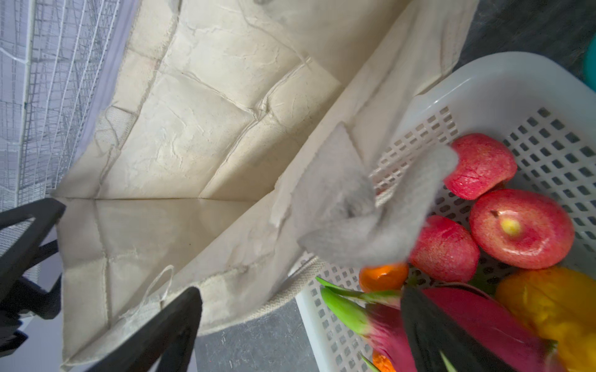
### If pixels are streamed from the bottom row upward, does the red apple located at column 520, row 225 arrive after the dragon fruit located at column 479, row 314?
Yes

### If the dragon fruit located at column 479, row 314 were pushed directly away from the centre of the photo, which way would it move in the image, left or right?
Right

